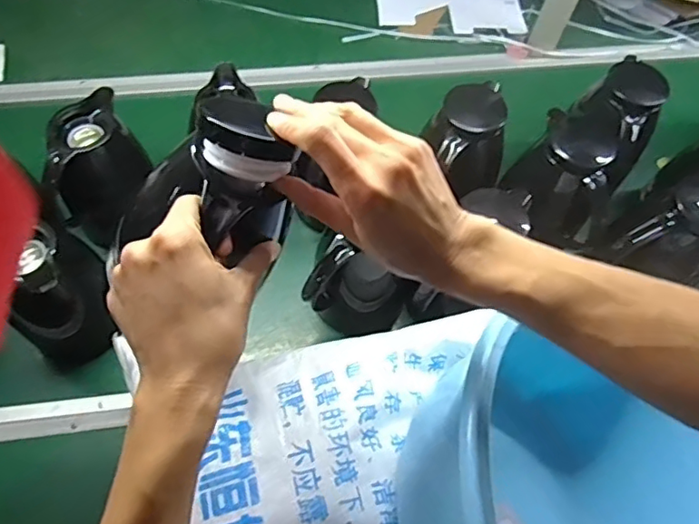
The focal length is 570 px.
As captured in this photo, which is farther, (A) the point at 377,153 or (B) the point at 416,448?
(B) the point at 416,448

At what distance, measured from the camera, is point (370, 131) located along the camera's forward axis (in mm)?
358

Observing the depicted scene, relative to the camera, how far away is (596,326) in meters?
0.344

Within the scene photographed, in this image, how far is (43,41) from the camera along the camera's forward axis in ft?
3.319

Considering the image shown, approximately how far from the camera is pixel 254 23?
40.74 inches

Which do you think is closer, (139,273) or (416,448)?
(139,273)

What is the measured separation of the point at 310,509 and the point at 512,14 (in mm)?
1007

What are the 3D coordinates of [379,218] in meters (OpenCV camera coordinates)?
(0.018, -0.026, 0.348)

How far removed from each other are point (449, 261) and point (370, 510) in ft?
0.759

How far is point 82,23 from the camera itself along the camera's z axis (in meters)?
1.042

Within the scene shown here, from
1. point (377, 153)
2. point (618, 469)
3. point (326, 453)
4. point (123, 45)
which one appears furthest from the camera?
point (123, 45)

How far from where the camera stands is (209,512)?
469 mm

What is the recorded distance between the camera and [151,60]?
1021 millimetres

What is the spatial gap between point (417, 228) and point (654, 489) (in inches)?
17.88

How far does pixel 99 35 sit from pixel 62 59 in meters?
0.084

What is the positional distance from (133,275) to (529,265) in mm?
240

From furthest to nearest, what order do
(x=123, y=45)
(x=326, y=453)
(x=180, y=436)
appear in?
(x=123, y=45) → (x=326, y=453) → (x=180, y=436)

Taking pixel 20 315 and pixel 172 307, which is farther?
pixel 20 315

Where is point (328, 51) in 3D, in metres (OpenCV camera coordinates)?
(-0.040, -0.394, 1.049)

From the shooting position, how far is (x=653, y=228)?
68.8 centimetres

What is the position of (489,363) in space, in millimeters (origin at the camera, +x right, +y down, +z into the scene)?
(101, 73, 421)

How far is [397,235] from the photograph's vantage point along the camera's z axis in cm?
35.8

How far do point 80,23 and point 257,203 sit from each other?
888 mm
